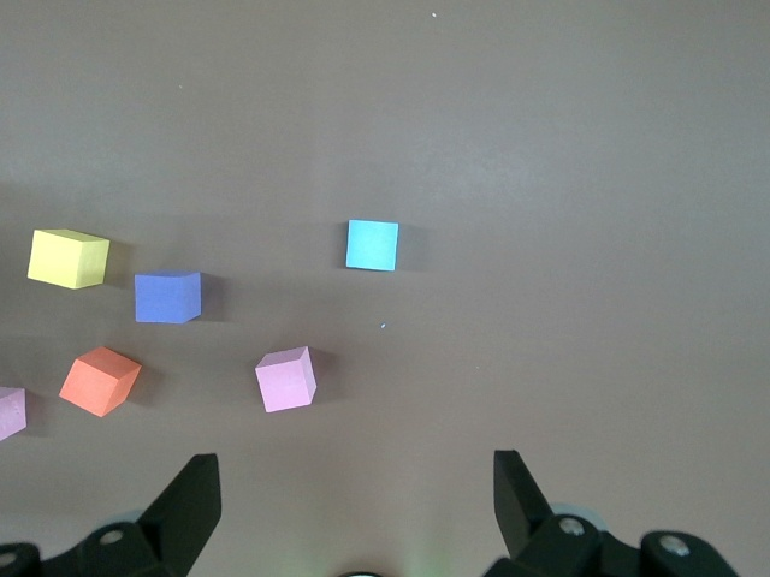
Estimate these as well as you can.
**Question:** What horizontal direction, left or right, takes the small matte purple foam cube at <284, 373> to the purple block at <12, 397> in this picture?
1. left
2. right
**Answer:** 1

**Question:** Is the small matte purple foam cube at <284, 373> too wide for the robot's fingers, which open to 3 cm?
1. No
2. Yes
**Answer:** 2

